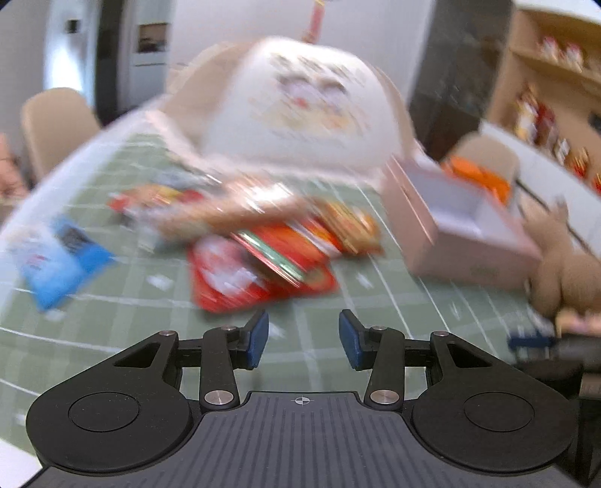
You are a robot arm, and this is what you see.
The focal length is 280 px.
Tell me the distance from the viewpoint to the red packet at <248, 282>. No need to be exact.
Answer:
From the viewpoint of this photo, the red packet at <248, 282> is 22 centimeters away.
Is the spot at pixel <399, 314> set back farther from the camera than the bench at <113, 330>? Write 1 for yes and 0 for no.
Answer:
1
Taking depth into account, what's the distance between the red packet at <248, 282> and the bench at <113, 330>? No need to be exact.
Answer:
The direct distance between the red packet at <248, 282> and the bench at <113, 330> works out to 12 centimeters.
I need the actual distance from the red-and-green packet at <286, 252> to the small yellow biscuit pack at <353, 229>, not the on-screen one. No need to be exact.
Answer:
The direct distance between the red-and-green packet at <286, 252> and the small yellow biscuit pack at <353, 229> works out to 9 centimeters.
what depth is the red-and-green packet at <286, 252> at
No need to be exact.
Answer:
The camera's distance to the red-and-green packet at <286, 252> comes out to 24 centimeters.
How far apart, point to point, are the spot at pixel <266, 240> and the open pink box at <462, 233>? No need to be exact.
Answer:
Taking depth into account, the spot at pixel <266, 240> and the open pink box at <462, 233> are 20 centimeters apart.
